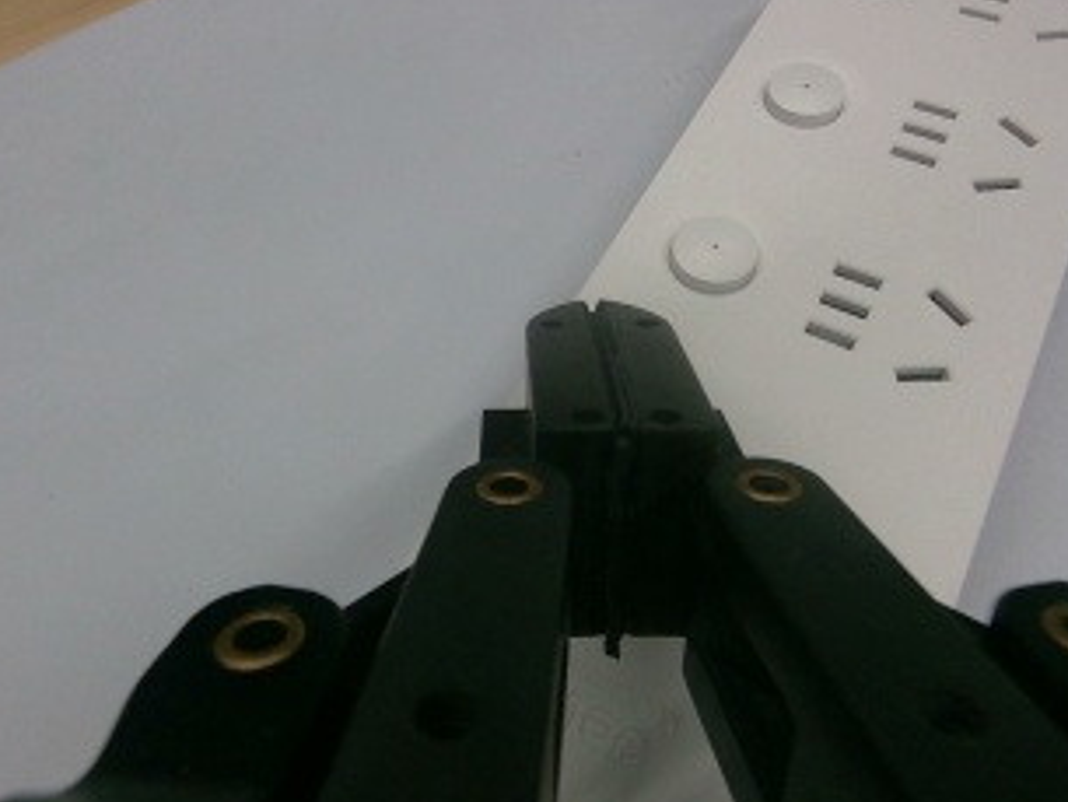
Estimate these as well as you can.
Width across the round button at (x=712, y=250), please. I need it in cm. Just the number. 1.4
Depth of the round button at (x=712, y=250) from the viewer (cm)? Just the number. 12.5
